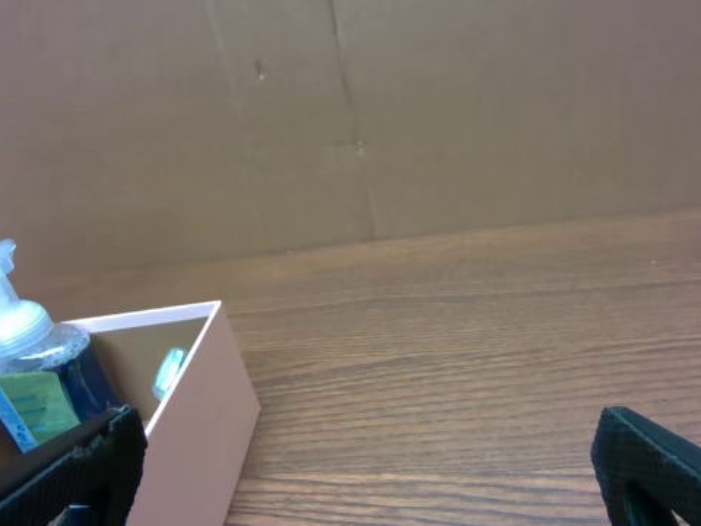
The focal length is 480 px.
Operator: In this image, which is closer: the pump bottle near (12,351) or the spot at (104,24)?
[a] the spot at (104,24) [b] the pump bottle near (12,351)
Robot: [b]
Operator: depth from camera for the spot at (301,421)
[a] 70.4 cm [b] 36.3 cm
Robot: [b]
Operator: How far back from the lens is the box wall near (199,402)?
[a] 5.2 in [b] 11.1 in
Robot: [b]
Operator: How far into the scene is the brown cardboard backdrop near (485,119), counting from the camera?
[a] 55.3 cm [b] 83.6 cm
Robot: [a]
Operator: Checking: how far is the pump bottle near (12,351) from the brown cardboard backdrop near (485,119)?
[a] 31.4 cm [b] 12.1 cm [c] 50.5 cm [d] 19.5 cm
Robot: [c]
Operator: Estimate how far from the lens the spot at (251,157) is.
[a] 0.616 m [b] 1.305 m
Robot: [a]
